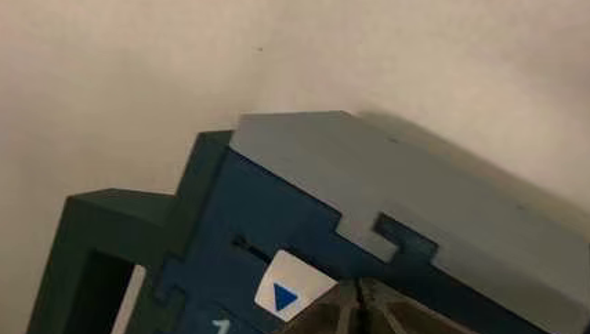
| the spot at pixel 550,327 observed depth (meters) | 0.128 |
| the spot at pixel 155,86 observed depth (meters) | 0.277 |
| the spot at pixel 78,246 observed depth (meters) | 0.189 |
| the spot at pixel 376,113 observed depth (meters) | 0.232 |
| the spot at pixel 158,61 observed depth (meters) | 0.275 |
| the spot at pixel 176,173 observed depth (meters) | 0.277 |
